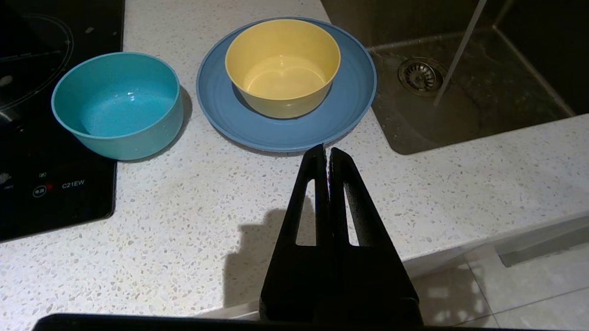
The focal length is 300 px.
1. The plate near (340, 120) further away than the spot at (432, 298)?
Nope.
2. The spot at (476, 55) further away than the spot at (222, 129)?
Yep.
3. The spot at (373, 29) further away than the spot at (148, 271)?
Yep.
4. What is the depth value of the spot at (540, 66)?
Approximately 63.5 cm.
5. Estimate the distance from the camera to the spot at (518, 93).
Approximately 62.0 cm.
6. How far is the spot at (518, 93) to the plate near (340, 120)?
Approximately 50.5 cm.
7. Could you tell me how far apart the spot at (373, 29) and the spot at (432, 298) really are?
Approximately 80.3 cm.
